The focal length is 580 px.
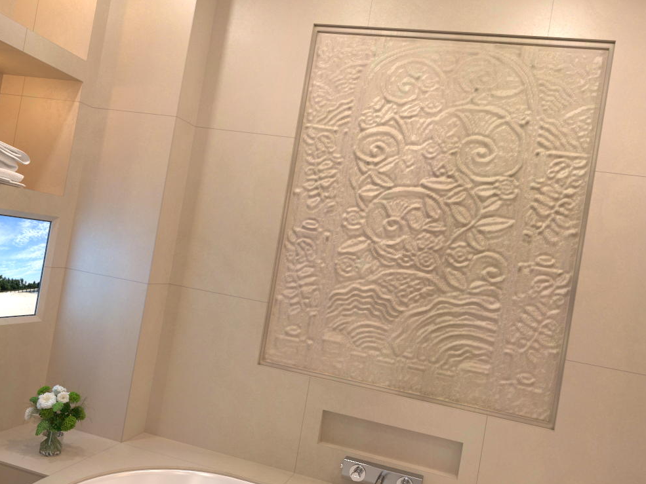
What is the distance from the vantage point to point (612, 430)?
74.2 inches

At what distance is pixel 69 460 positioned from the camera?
76.1 inches

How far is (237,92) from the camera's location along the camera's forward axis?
7.55 feet

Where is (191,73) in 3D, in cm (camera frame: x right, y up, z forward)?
(-51, 65, 225)

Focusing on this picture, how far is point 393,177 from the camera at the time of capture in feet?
7.06

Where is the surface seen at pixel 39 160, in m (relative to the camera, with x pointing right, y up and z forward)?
(-1.10, 0.31, 2.25)

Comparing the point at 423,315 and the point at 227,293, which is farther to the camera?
the point at 227,293

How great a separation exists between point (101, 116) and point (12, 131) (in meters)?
0.36

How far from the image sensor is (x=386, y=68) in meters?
2.18

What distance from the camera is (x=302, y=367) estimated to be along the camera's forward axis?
7.18 feet

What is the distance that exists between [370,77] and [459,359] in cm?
109

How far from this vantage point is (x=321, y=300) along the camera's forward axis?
2188 millimetres

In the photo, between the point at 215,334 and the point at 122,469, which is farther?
the point at 215,334

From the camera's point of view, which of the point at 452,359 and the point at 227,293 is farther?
the point at 227,293

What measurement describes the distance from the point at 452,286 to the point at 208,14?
1420mm

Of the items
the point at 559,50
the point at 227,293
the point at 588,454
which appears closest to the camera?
the point at 588,454

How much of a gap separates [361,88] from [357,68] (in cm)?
8

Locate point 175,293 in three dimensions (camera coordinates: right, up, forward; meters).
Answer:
(-0.59, -0.20, 2.32)

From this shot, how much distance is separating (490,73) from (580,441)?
1.29 meters

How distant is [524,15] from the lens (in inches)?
80.3

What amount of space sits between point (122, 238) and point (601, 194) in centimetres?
172

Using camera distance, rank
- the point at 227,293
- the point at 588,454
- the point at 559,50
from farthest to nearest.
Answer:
the point at 227,293 → the point at 559,50 → the point at 588,454

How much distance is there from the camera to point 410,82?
84.7 inches
